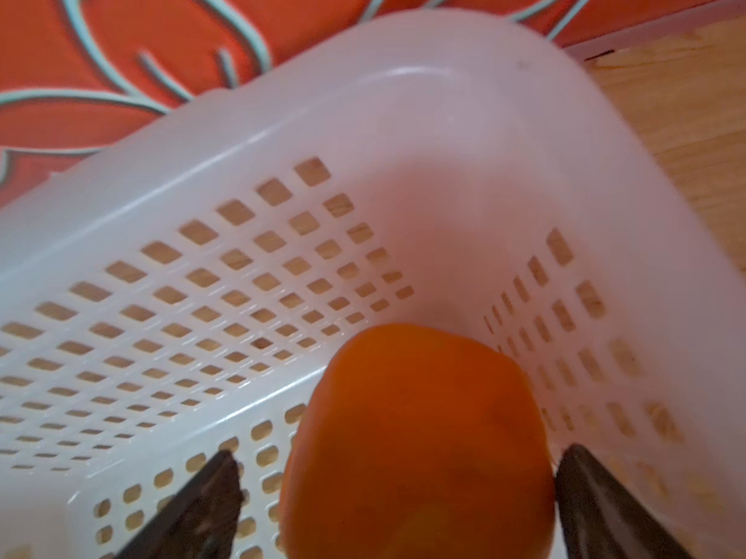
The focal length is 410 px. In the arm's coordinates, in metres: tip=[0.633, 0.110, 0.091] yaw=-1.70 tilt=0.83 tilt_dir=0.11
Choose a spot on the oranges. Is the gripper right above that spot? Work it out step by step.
Oranges: pixel (416, 468)
Spot straight below the gripper: (405, 470)
Gap right in the image ≈ 0.003 m
Gap up in the image ≈ 0.001 m
Image right, in the arm's axes = (cos(yaw), sin(yaw)) = (cos(-1.70), sin(-1.70)) = (-0.129, -0.992)
Image up, in the arm's axes = (-sin(yaw), cos(yaw)) = (0.992, -0.129)
Move = gap right · image right + gap up · image up = 0.003 · (-0.129, -0.992) + 0.001 · (0.992, -0.129) = (0.001, -0.003) m
New position = tip + move = (0.633, 0.110) + (0.001, -0.003) = (0.634, 0.107) m
Length of the move = √(0.001² + (-0.003)²) = 0.003 m
Lined up (within 0.02 m)? 0.003 < 0.02, so yes
